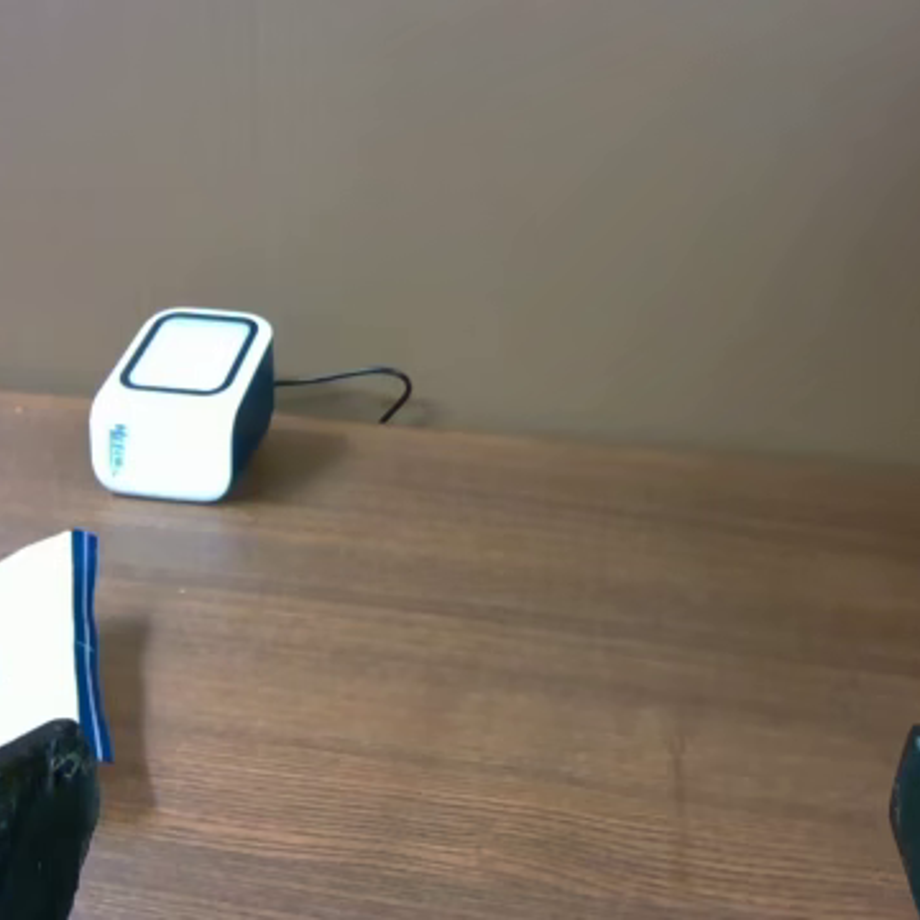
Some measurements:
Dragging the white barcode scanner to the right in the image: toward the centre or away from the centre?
toward the centre
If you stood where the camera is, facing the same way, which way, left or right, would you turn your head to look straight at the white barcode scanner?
left
